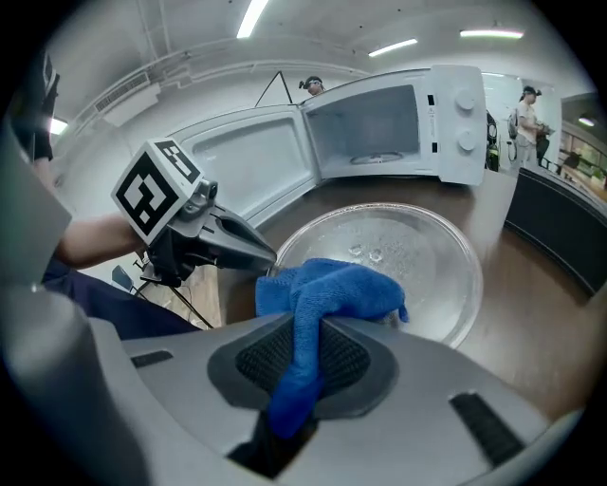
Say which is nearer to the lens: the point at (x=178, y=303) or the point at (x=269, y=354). The closer one is the point at (x=269, y=354).
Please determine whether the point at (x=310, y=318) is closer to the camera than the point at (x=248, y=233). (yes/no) Yes.
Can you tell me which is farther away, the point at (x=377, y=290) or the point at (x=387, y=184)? Farther: the point at (x=387, y=184)
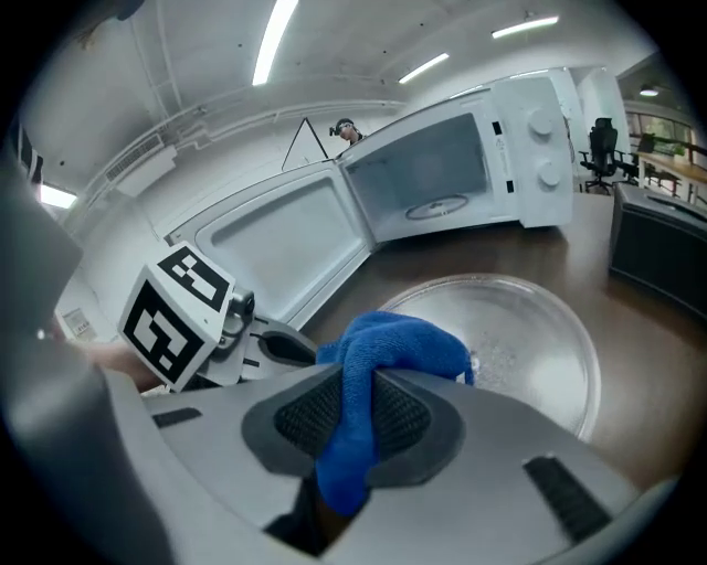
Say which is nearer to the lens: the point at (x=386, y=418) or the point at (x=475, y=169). The closer one is the point at (x=386, y=418).
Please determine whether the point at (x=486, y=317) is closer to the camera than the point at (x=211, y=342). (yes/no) No.
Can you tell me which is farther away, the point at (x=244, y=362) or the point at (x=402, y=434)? Farther: the point at (x=244, y=362)
